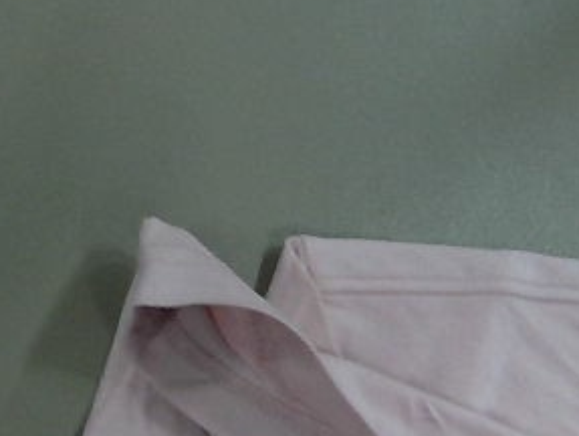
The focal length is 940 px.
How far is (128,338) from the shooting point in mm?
257

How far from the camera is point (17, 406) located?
9.52 inches

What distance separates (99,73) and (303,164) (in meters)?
0.068

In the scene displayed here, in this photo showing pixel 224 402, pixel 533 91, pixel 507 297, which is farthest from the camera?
pixel 533 91

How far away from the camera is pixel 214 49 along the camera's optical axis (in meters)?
0.292

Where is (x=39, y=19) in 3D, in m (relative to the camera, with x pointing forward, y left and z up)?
(0.274, 0.075, 0.060)

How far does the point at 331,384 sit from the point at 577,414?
3.19 inches

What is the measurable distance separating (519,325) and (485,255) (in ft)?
0.078

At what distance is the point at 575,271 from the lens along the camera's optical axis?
0.315 meters

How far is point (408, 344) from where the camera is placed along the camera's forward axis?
28.6 cm

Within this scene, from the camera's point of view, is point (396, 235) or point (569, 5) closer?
point (396, 235)

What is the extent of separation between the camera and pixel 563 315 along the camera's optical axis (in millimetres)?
309

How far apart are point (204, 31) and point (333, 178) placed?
0.061 metres

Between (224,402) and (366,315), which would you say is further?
(366,315)

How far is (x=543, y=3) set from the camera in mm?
343

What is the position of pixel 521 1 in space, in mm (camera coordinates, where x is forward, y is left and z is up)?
(340, -80, 76)

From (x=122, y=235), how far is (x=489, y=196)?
121 millimetres

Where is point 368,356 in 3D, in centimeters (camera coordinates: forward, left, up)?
(28.0, -2.3, -4.0)

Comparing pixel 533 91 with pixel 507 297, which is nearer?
pixel 507 297

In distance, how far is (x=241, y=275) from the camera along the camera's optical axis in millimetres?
274

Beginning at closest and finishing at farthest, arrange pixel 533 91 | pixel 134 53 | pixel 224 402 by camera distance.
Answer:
pixel 224 402, pixel 134 53, pixel 533 91

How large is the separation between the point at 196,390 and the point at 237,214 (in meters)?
0.054

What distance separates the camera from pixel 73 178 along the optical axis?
26.4 cm
